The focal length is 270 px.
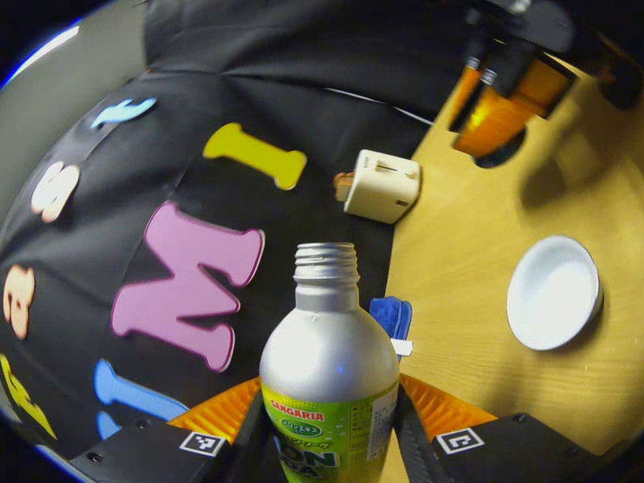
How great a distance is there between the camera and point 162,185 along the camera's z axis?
0.551 metres

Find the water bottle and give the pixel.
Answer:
(329, 366)

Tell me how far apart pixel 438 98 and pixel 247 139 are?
605 mm

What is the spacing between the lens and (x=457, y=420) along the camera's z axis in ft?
0.234

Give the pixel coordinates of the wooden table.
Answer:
[631, 204]

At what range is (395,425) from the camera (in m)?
0.089

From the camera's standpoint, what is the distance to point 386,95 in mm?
650

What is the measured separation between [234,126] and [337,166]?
1.088 feet

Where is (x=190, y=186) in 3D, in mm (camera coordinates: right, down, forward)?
(-320, -156, 564)

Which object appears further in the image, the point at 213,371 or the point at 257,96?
the point at 257,96

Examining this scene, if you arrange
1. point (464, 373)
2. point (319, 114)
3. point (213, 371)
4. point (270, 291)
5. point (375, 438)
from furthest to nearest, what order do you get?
point (319, 114), point (270, 291), point (213, 371), point (464, 373), point (375, 438)

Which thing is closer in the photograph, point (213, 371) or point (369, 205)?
point (213, 371)

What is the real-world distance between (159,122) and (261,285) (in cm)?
66.7

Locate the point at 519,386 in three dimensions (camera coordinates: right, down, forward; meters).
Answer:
(0.159, 0.130, 0.132)

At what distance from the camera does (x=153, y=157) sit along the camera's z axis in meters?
0.577

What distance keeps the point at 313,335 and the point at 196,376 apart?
17.56 inches

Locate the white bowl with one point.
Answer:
(554, 293)

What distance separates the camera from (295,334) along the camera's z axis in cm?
9.2

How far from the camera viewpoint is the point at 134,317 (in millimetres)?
402

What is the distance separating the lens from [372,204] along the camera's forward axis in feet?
1.971
